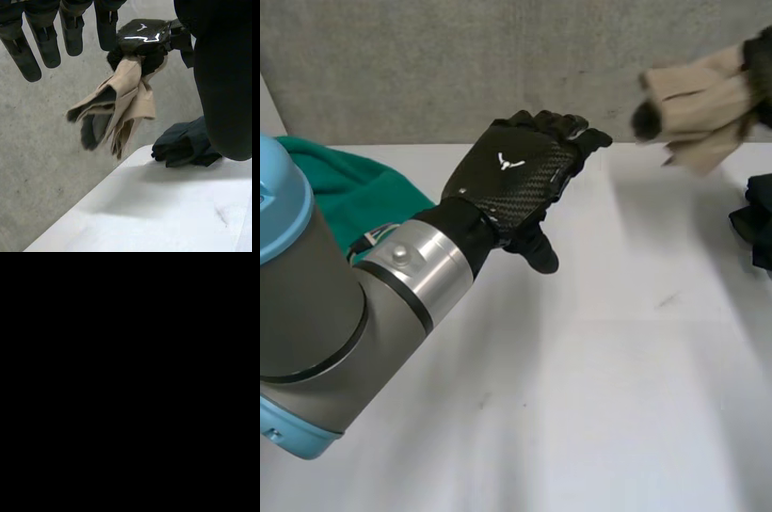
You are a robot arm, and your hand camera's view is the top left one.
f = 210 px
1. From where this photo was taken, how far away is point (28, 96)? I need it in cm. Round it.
About 69 cm
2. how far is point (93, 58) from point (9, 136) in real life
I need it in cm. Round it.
About 50 cm
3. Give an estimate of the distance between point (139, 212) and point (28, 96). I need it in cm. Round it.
About 52 cm
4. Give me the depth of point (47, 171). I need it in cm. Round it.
About 67 cm
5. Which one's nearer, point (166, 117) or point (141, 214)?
Point (141, 214)
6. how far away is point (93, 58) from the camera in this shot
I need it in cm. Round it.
About 93 cm
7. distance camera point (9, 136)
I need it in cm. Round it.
About 62 cm
